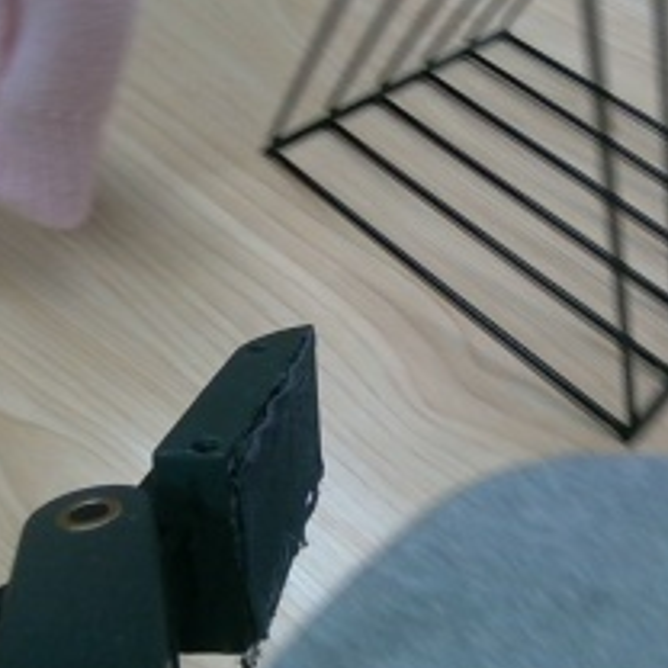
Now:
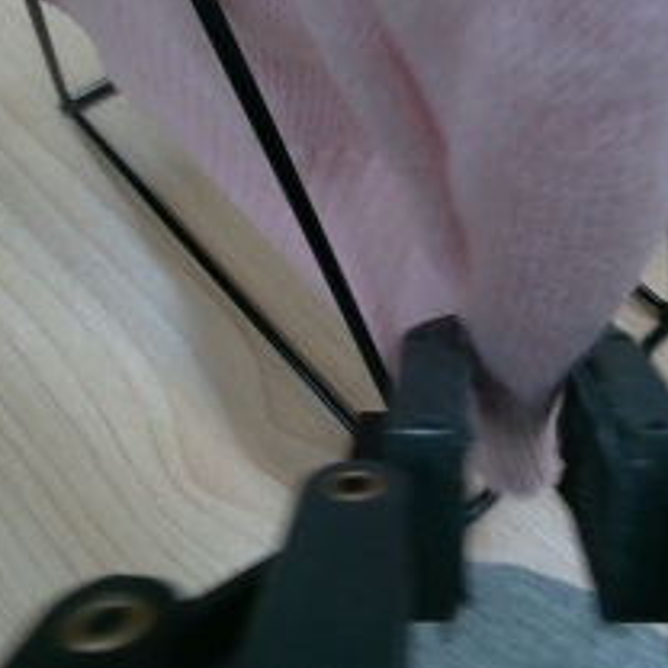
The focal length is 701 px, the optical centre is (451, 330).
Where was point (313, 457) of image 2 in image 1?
[511, 390]
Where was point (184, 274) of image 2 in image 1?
[387, 267]
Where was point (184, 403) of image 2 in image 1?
[409, 355]
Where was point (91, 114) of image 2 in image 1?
[290, 153]
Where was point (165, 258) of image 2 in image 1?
[370, 256]
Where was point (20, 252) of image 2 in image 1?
[256, 252]
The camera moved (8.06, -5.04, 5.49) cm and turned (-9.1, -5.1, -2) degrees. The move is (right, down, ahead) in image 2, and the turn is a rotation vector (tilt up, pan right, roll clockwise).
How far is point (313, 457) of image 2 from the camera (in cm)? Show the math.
In image 1: (511, 390)
Lens distortion: small
With the camera's turn undone = (511, 390) rotated by (9.1, 5.1, 2) degrees = (574, 282)
Disparity in x = 574 - 313 = 261 px
Pixels from centre = 574 - 451 = 123 px
Depth = (focal length · move right - pixels from centre · move ahead) / disparity = (701 · 8.06 - 123 · 5.49) / 261 = (5650.06 - 675.27) / 261 = 4974.79 / 261 = 19.1 cm
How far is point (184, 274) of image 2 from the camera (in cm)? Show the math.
In image 1: (387, 267)
Lens distortion: small
With the camera's turn undone = (387, 267) rotated by (9.1, 5.1, 2) degrees = (453, 151)
Disparity in x = 453 - 184 = 269 px
Pixels from centre = 453 - 451 = 2 px
Depth = (focal length · move right - pixels from centre · move ahead) / disparity = (701 · 8.06 - 2 · 5.49) / 269 = (5650.06 - 10.98) / 269 = 5639.08 / 269 = 21.0 cm
